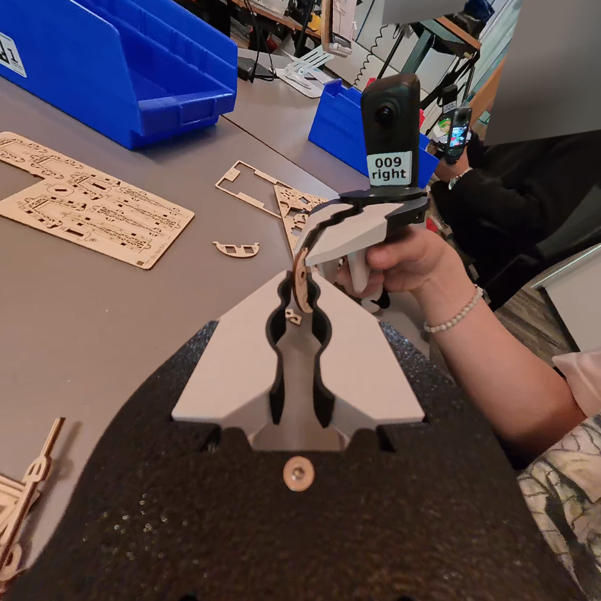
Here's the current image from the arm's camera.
In the actual world, point (441, 47) is how far from point (125, 159)?

Estimated: 322.9 cm.

Please compute the straight-line distance between point (11, 390) and point (372, 18).

Just about 682.5 cm.

What's the camera's distance to point (576, 248)?

It's about 80.8 cm away.

Measure how far point (183, 129) and point (576, 248) are from each other.

114.4 cm or so.

depth from camera for point (125, 159)

Estimated at 26.8 cm.

From the camera, how far is point (441, 47)?

224.7 cm or so.

